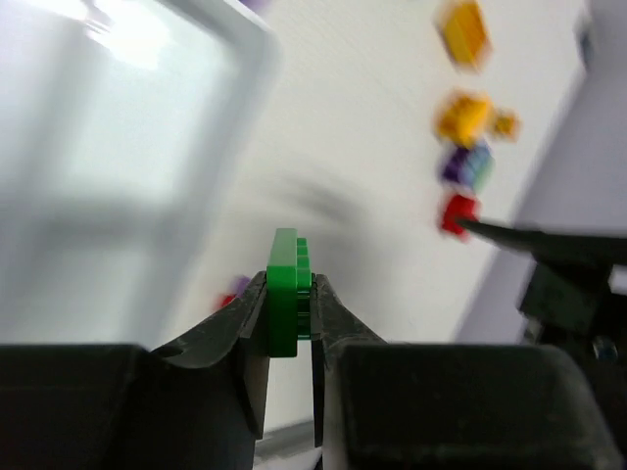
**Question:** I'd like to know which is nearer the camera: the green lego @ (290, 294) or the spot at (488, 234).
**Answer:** The green lego @ (290, 294).

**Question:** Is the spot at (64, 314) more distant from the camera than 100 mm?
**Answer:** Yes.

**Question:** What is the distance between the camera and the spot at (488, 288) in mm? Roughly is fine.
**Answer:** 788 mm.

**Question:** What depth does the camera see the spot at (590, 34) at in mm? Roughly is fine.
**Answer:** 621 mm.

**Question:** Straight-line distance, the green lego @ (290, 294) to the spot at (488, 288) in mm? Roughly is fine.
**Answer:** 776 mm.

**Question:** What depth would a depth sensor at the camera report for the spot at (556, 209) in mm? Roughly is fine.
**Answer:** 741 mm.

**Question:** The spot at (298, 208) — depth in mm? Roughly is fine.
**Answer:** 331 mm.

